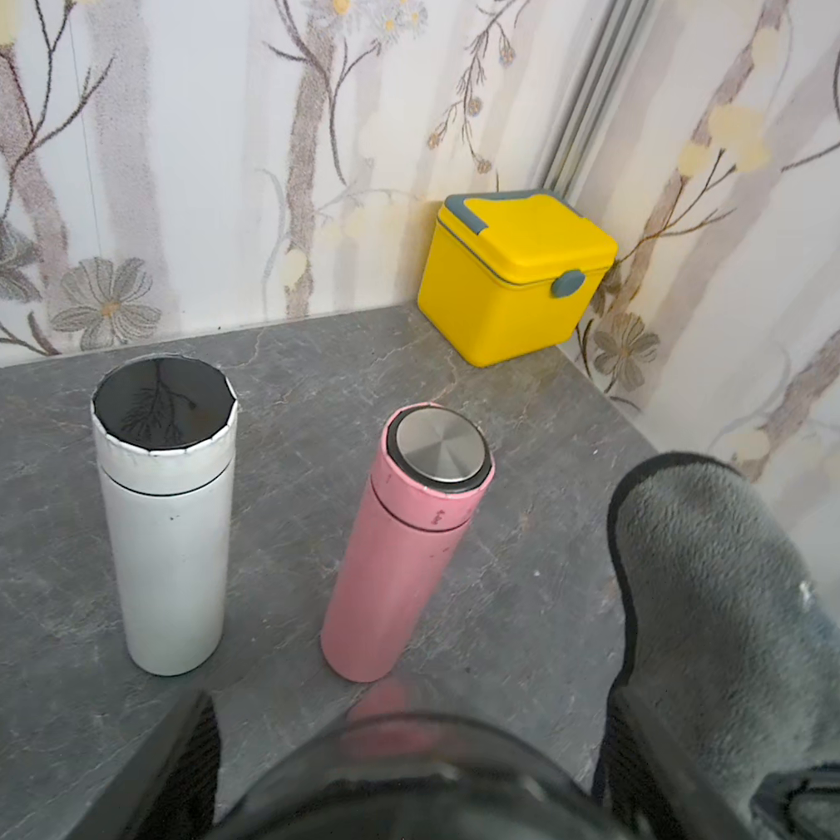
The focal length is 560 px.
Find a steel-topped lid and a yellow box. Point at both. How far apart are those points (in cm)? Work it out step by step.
Steel-topped lid: at (434, 440), depth ≈ 29.8 cm
Yellow box: at (517, 259), depth ≈ 63.9 cm
Offset across the image ≈ 20.5 cm
Depth offset = 63.9 − 29.8 = 34.1 cm
Straight-line distance = √(offset across the image² + depth offset²) = √(20.5² + 34.1²) = 39.8 cm
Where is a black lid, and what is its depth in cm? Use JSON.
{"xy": [163, 402], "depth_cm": 26.3}
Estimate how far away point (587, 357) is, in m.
0.87
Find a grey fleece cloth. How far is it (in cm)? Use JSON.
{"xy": [750, 675], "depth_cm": 18.1}
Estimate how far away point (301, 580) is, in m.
0.46
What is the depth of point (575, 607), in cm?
52.0
